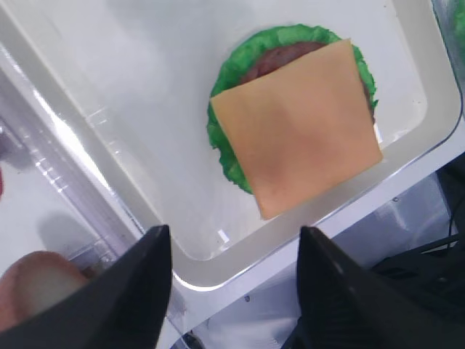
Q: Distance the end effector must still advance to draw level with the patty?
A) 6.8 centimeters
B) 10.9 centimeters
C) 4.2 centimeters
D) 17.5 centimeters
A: B
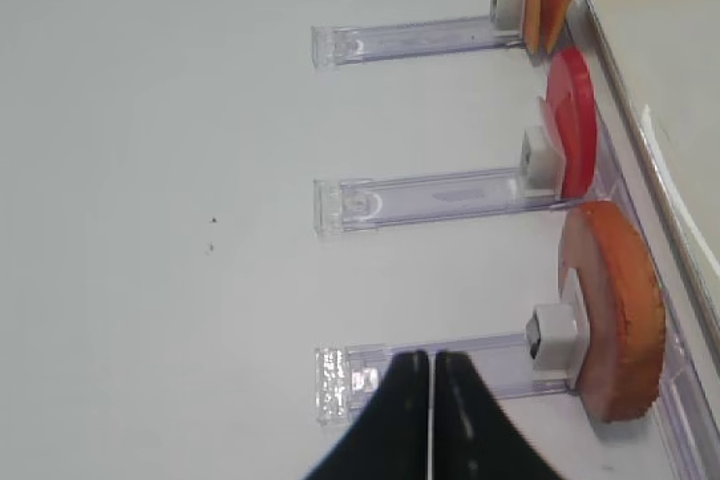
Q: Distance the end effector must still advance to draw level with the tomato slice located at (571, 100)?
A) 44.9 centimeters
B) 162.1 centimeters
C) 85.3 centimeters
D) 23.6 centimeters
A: D
